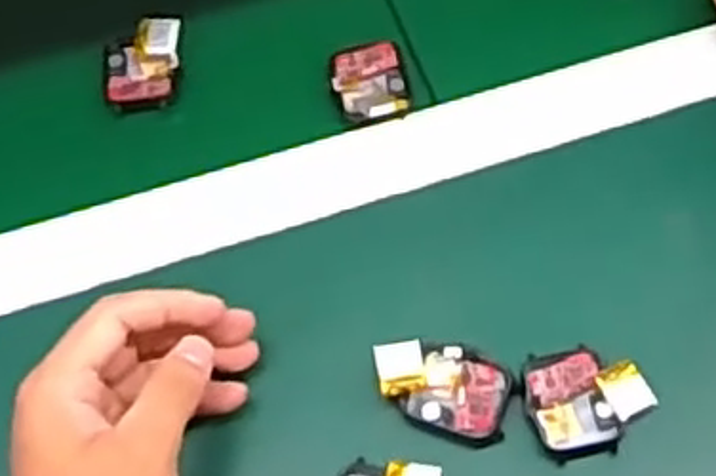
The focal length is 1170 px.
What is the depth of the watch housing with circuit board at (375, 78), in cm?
57.9
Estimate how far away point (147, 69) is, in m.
0.58
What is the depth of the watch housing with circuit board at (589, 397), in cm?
49.3
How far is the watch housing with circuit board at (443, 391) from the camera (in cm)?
49.6
